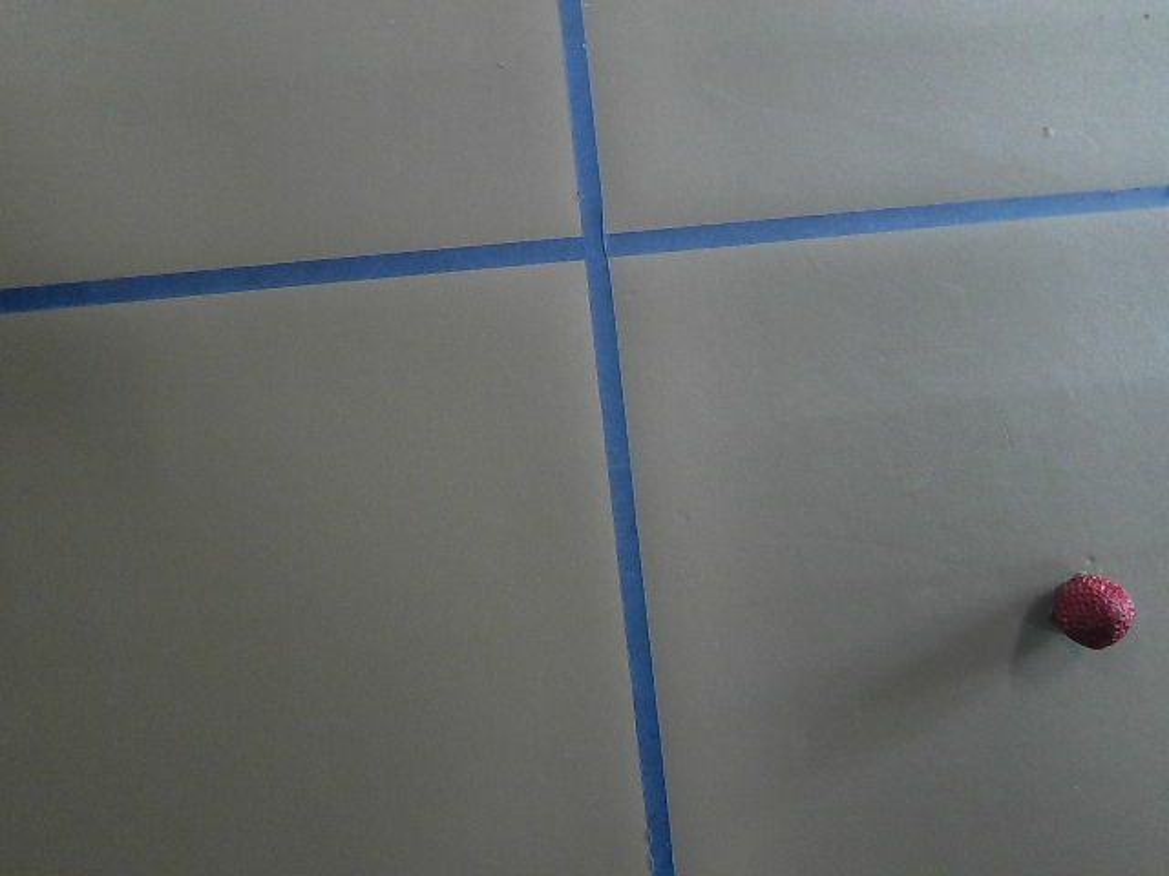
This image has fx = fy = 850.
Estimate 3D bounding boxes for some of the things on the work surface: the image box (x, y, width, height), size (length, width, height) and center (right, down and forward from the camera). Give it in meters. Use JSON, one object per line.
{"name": "red raspberry", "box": [1054, 573, 82, 77], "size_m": [0.029, 0.024, 0.031], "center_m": [0.212, 0.072, 0.360]}

